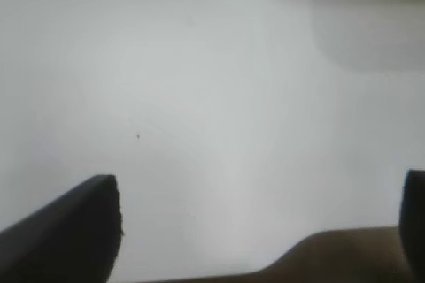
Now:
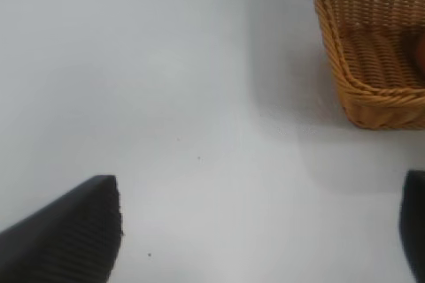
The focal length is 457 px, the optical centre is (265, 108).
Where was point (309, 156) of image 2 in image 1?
[323, 22]
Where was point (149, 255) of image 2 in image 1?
[137, 136]
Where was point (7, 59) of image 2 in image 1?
out of view
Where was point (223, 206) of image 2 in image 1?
[221, 81]
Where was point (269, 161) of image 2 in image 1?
[275, 27]
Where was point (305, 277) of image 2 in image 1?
[311, 162]
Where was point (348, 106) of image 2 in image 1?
out of view
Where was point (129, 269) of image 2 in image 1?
[117, 150]
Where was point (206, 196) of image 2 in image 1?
[201, 69]
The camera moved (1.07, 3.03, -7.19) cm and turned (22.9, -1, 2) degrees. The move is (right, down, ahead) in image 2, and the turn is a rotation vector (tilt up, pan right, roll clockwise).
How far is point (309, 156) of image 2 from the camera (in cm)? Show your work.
In image 1: (323, 22)
Lens distortion: small
With the camera's turn undone = (323, 22) rotated by (-22.9, 1, -2) degrees = (332, 205)
Disparity in y = 205 - 156 = 49 px
Pixels from centre = 205 - 108 = 97 px
Depth = (focal length · move down - pixels from centre · move ahead) / disparity = (457 · 3.03 - 97 · (-7.19)) / 49 = (1384.71 - (-697.43)) / 49 = 2082.14 / 49 = 42.5 cm
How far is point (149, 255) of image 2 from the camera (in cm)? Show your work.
In image 1: (137, 136)
Lens distortion: small
With the camera's turn undone = (137, 136) rotated by (-22.9, 1, -2) degrees = (136, 339)
Disparity in y = 339 - 255 = 84 px
Pixels from centre = 339 - 108 = 231 px
Depth = (focal length · move down - pixels from centre · move ahead) / disparity = (457 · 3.03 - 231 · (-7.19)) / 84 = (1384.71 - (-1660.89)) / 84 = 3045.6 / 84 = 36.3 cm
